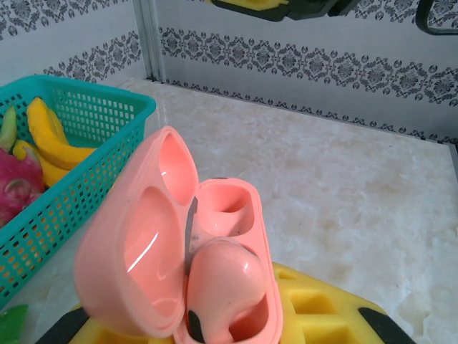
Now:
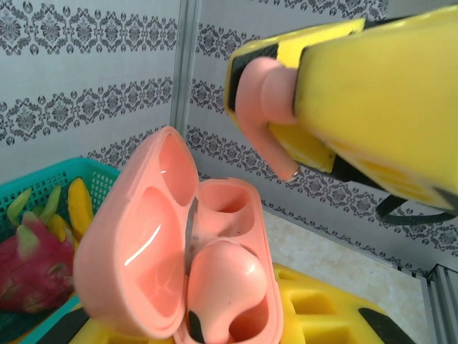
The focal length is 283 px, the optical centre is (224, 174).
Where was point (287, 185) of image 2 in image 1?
[284, 72]
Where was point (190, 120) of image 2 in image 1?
[161, 18]
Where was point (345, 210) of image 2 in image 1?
[354, 87]
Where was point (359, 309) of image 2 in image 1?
on the gripper
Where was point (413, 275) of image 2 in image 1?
[440, 142]
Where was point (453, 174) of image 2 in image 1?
out of view
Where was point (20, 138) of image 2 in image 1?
out of view
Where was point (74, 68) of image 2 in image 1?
out of view
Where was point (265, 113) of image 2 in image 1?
out of view
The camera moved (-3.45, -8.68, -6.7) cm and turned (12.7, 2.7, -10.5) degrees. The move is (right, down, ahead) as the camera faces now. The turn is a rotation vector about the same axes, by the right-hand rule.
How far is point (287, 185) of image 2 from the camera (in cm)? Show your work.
Match in image 1: (284, 72)
Lens distortion: small
With the camera's turn undone = (284, 72) rotated by (-12.7, -2.7, 10.5) degrees = (279, 149)
Parallax in y = 149 - 185 = -36 px
Pixels from centre = 149 - 174 = -25 px
Depth = (focal length * move down - pixels from centre * move ahead) / parallax = (283 * (-8.68) - (-25) * (-6.7)) / (-36) = (-2456.44 - 167.5) / (-36) = -2623.94 / (-36) = 72.9 cm
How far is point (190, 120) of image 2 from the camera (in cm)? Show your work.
Match in image 1: (161, 18)
Lens distortion: small
With the camera's turn undone = (161, 18) rotated by (-12.7, -2.7, 10.5) degrees = (175, 82)
Parallax in y = 82 - 120 = -38 px
Pixels from centre = 82 - 174 = -92 px
Depth = (focal length * move down - pixels from centre * move ahead) / parallax = (283 * (-8.68) - (-92) * (-6.7)) / (-38) = (-2456.44 - 616.4) / (-38) = -3072.84 / (-38) = 80.9 cm
